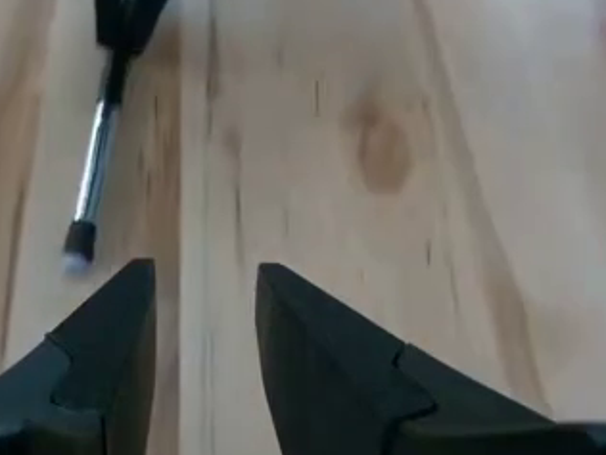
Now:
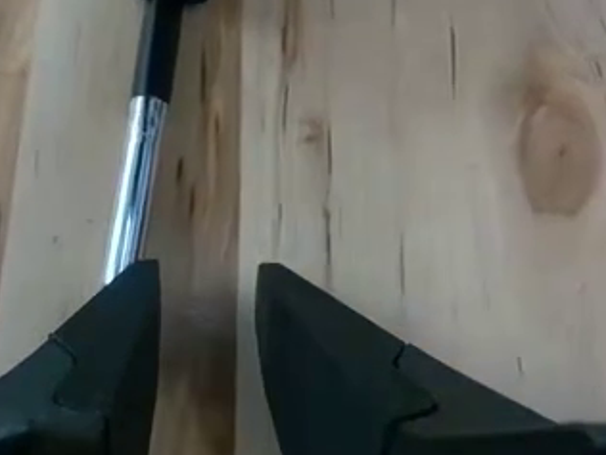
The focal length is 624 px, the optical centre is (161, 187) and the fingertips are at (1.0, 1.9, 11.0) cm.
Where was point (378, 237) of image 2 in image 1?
[271, 204]
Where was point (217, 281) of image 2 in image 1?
[166, 232]
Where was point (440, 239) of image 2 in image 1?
[310, 207]
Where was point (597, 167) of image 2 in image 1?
[409, 164]
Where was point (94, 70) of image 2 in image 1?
[83, 97]
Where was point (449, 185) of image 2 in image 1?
[316, 173]
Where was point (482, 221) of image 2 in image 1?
[337, 196]
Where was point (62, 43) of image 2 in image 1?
[61, 81]
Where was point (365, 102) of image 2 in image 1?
[262, 121]
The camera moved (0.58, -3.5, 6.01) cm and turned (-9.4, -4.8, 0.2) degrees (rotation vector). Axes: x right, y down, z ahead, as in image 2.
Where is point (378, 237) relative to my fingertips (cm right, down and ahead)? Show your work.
In image 1: (271, 204)
Lens distortion: small
Without the rotation = (271, 204) rotated by (9.4, 4.8, -0.2) degrees = (327, 100)
Shift in y = 100 − 237 = -137 px
Pixels from centre = 100 − 187 = -87 px
Depth = (focal length × move down − pixels from centre × move ahead) ÷ shift = (624 × (-3.5) − (-87) × 6.01) ÷ (-137) = (-2184 − (-522.87)) ÷ (-137) = -1661.13 ÷ (-137) = 12.1 cm
Right of the camera = (x − centre x) × depth ÷ focal length = (378 − 161) × 12.1 ÷ 624 = 4.2 cm
Down from the camera = (y − centre y) × depth ÷ focal length = (237 − 187) × 12.1 ÷ 624 = 1.0 cm
From the fingertips = (right, down, depth) − fingertips = (4.2, 1.0, 12.1) − (1.0, 1.9, 11.0) = (3.2, -0.9, 1.1) cm
Between the fingers? maybe
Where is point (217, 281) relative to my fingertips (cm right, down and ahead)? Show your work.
In image 1: (166, 232)
Lens distortion: small
Without the rotation = (166, 232) rotated by (9.4, 4.8, -0.2) degrees = (219, 129)
Shift in y = 129 − 281 = -152 px
Pixels from centre = 129 − 187 = -58 px
Depth = (focal length × move down − pixels from centre × move ahead) ÷ shift = (624 × (-3.5) − (-58) × 6.01) ÷ (-152) = (-2184 − (-348.58)) ÷ (-152) = -1835.42 ÷ (-152) = 12.1 cm
Right of the camera = (x − centre x) × depth ÷ focal length = (217 − 161) × 12.1 ÷ 624 = 1.1 cm
Down from the camera = (y − centre y) × depth ÷ focal length = (281 − 187) × 12.1 ÷ 624 = 1.8 cm
From the fingertips = (right, down, depth) − fingertips = (1.1, 1.8, 12.1) − (1.0, 1.9, 11.0) = (0.1, -0.1, 1.1) cm
Between the fingers? maybe
